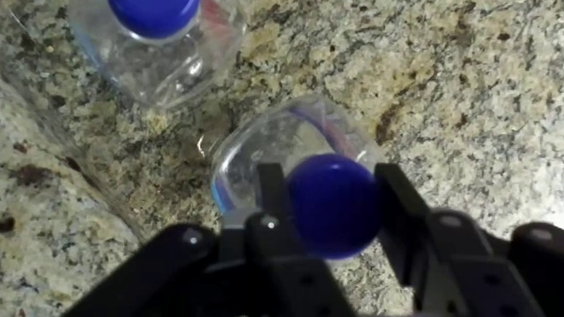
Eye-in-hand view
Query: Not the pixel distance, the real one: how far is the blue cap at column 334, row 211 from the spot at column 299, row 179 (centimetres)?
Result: Roughly 1.4 cm in a straight line.
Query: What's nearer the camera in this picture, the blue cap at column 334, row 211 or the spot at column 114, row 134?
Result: It's the blue cap at column 334, row 211.
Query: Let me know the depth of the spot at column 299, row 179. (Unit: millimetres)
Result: Roughly 162 mm.
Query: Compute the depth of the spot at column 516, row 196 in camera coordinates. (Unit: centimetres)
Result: About 39.0 cm from the camera.
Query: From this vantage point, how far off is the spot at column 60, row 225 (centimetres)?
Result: About 22.2 cm.
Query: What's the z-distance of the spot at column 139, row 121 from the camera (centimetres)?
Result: About 33.8 cm from the camera.
